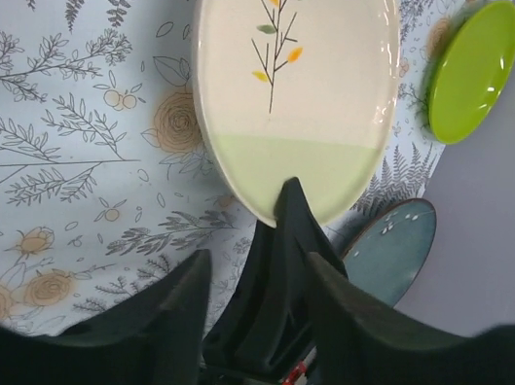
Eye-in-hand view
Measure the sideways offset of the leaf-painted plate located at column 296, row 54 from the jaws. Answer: 25 mm right
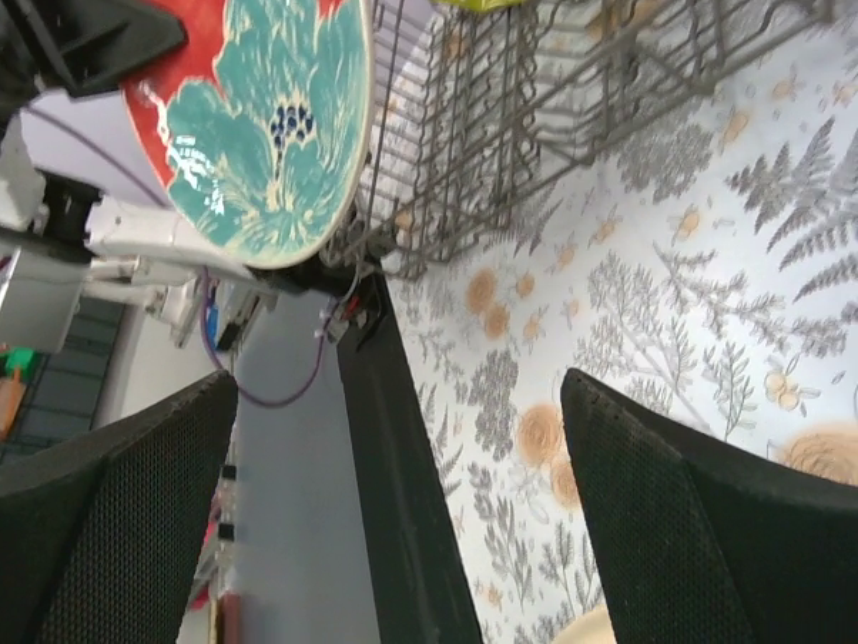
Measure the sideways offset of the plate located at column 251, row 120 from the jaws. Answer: 82 mm left
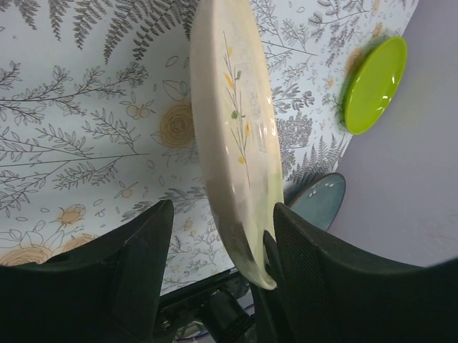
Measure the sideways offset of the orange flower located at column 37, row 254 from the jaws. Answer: 150 mm left
